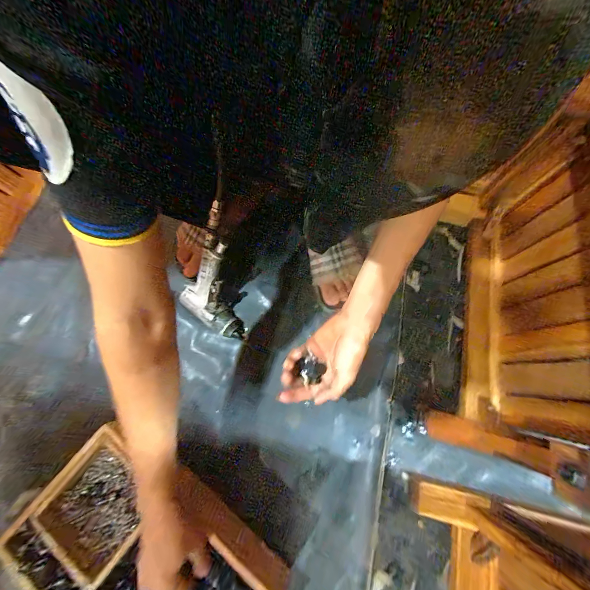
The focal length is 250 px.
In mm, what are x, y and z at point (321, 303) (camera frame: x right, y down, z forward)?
(54, 18, 526)

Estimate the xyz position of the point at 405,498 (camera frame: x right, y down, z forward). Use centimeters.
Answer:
(18.7, 34.5, 43.0)

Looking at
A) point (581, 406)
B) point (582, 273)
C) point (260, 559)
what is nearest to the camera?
point (581, 406)

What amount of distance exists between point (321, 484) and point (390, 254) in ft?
1.325

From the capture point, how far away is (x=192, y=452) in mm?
441

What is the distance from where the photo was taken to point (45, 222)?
624mm

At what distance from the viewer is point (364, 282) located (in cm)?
34.8

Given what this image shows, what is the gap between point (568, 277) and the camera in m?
0.376

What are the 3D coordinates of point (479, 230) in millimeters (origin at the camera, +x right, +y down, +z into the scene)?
(400, -140, 550)

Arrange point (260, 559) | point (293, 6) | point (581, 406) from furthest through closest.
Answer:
point (260, 559) > point (581, 406) > point (293, 6)

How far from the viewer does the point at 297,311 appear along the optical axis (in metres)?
0.535

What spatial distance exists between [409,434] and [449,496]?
0.097 meters

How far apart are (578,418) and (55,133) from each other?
574 millimetres

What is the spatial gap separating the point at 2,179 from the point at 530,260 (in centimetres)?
105.4

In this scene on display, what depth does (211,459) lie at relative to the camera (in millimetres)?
446

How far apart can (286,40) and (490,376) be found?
0.596 metres

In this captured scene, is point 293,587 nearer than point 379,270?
No

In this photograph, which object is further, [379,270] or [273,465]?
[273,465]

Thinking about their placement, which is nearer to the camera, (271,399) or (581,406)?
(581,406)

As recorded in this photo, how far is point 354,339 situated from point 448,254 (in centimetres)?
39.6

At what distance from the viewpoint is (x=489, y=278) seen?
1.690 ft

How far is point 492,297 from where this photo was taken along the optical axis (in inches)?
19.63

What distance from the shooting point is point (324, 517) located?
1.387 feet
